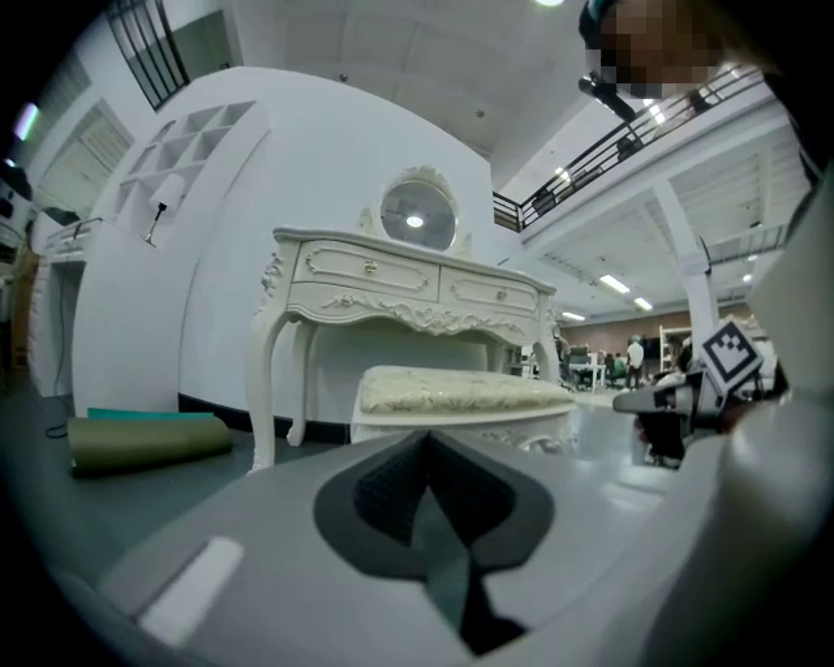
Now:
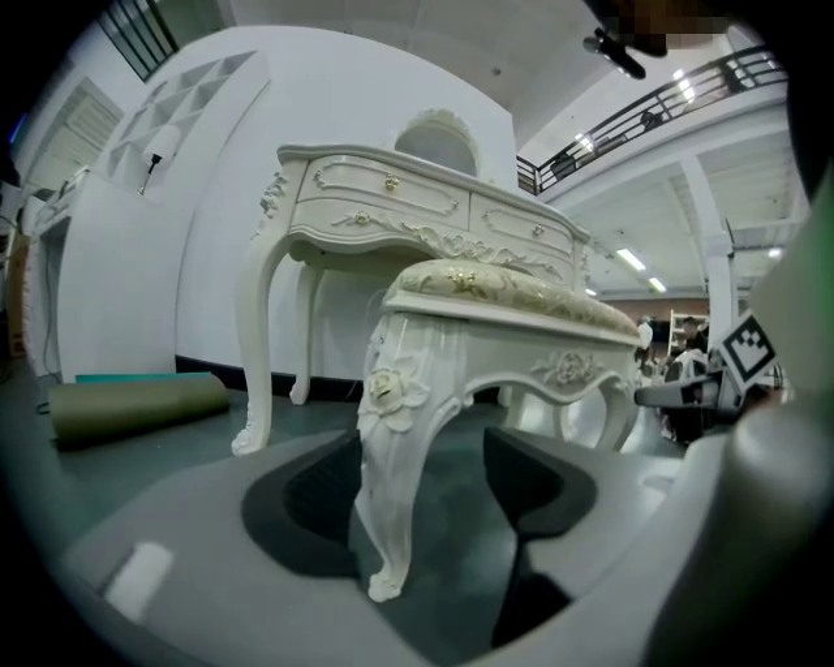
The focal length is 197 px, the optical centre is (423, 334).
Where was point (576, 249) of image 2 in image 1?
[541, 302]
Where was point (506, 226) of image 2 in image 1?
[472, 293]
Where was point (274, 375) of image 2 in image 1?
[275, 421]
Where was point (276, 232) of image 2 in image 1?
[276, 309]
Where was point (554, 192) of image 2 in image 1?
[534, 228]
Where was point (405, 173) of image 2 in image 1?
[383, 255]
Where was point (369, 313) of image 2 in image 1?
[358, 363]
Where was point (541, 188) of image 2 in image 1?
[524, 224]
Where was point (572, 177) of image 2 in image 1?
[551, 214]
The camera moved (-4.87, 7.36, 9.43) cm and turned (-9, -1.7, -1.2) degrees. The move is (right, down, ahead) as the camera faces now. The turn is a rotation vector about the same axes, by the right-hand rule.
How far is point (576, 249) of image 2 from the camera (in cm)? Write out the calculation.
In image 1: (541, 302)
Lens distortion: too large to triangulate
Depth by eye ≈ 52.7 cm
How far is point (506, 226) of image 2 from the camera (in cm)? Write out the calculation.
In image 1: (472, 293)
Lens distortion: too large to triangulate
Depth by eye ≈ 45.6 cm
